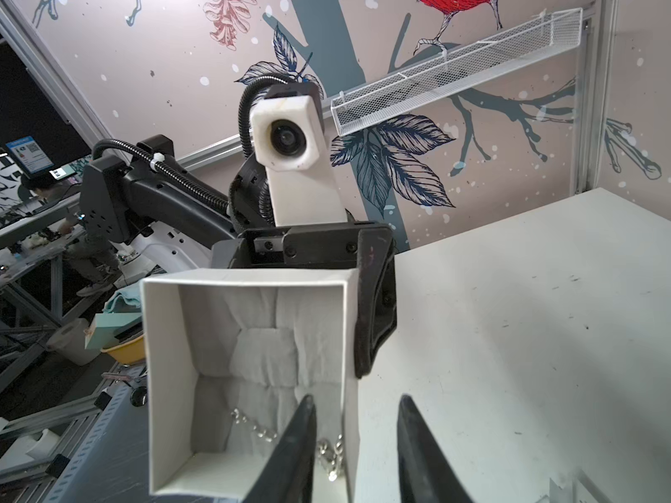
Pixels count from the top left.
Q: Which one's nearer, the point at <440, 486> or the point at <594, 164>?
A: Looks like the point at <440, 486>.
Q: The point at <594, 164> and the point at <150, 248>: distance? Use inches.
A: About 36.0 in apart.
Q: Now determine: the point at <385, 189> or the point at <150, 248>, which is farther from the camera?
A: The point at <385, 189> is further away.
Q: whats closer to the camera the point at <569, 308> or the point at <324, 18>
A: I'd say the point at <569, 308>.
Q: How far from the camera would you say the point at <593, 293> is? Use inches.
A: The camera is 17.2 in from the point at <593, 293>.
Q: Estimate the distance that separates the point at <324, 18> and the point at <440, 486>. Use inches.
A: Just about 26.1 in.
